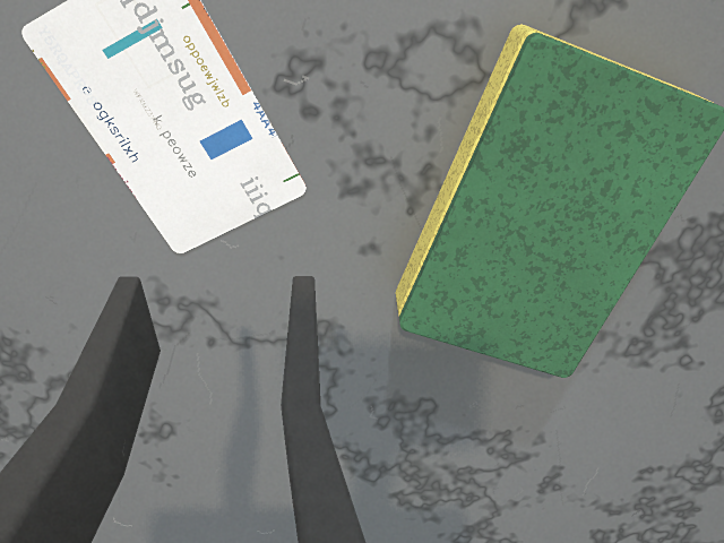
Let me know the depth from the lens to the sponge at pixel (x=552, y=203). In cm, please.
20 cm

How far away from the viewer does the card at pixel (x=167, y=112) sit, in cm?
21 cm

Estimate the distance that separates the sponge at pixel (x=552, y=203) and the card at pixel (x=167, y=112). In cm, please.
13 cm

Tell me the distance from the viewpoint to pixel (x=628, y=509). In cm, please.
30 cm

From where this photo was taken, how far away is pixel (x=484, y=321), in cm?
22 cm

